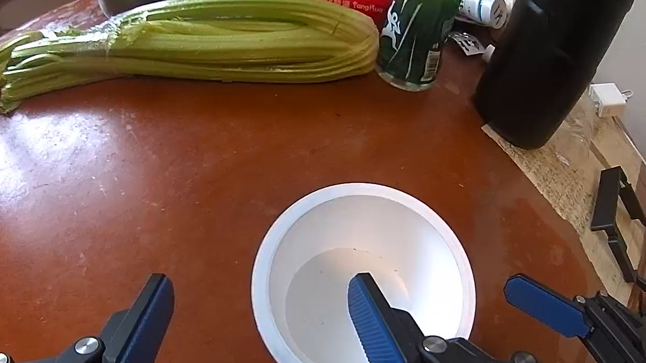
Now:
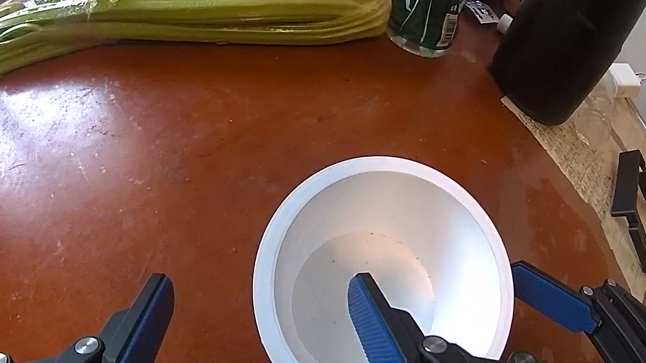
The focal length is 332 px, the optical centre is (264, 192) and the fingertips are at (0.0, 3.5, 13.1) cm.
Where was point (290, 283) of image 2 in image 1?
[283, 289]
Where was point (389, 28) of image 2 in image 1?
[378, 65]
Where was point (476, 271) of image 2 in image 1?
[444, 283]
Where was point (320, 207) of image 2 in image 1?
[309, 225]
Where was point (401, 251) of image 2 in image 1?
[381, 265]
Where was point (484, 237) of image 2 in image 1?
[451, 254]
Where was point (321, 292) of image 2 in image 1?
[310, 297]
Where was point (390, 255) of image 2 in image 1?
[372, 268]
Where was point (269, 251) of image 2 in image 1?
[264, 261]
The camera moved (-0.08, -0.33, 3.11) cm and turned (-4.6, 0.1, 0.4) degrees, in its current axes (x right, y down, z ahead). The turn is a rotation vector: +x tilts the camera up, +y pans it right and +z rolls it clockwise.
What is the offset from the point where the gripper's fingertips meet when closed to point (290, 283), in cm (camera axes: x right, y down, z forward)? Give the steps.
Match in image 1: (283, 289)
Lens distortion: small
Without the rotation = (283, 289) rotated by (4.6, -0.1, -0.4) degrees = (283, 261)
Disparity in y = 261 − 283 = -22 px
Pixels from centre = 261 − 192 = 69 px
Depth = (focal length × move down − pixels from centre × move ahead) ÷ disparity = (332 × (-0.33) − 69 × 3.11) ÷ (-22) = (-109.56 − 214.59) ÷ (-22) = -324.15 ÷ (-22) = 14.7 cm
Right of the camera = (x − centre x) × depth ÷ focal length = (290 − 264) × 14.7 ÷ 332 = 1.2 cm
Down from the camera = (y − centre y) × depth ÷ focal length = (283 − 192) × 14.7 ÷ 332 = 4.0 cm
From the fingertips = (right, down, depth) − fingertips = (1.2, 4.0, 14.7) − (0.0, 3.5, 13.1) = (1.2, 0.5, 1.6) cm
Would the fingertips close on that exact spot? maybe
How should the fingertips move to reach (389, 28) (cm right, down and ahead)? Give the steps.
Match in image 1: (378, 65)
Lens distortion: too large to triangulate
Depth ≈ 24.9 cm
Right of the camera ≈ 11.0 cm
Down from the camera ≈ -14.4 cm
From the fingertips = (right, down, depth) − fingertips = (11.0, -14.4, 24.9) − (0.0, 3.5, 13.1) = (11.0, -17.9, 11.8) cm
Would the fingertips close on that exact spot? no
